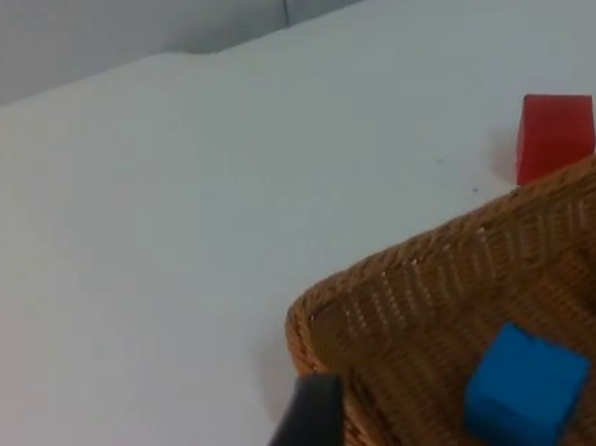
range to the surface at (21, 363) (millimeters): 561
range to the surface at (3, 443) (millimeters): 522
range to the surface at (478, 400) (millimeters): 447
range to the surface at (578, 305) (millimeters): 534
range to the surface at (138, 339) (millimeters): 564
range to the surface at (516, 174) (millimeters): 632
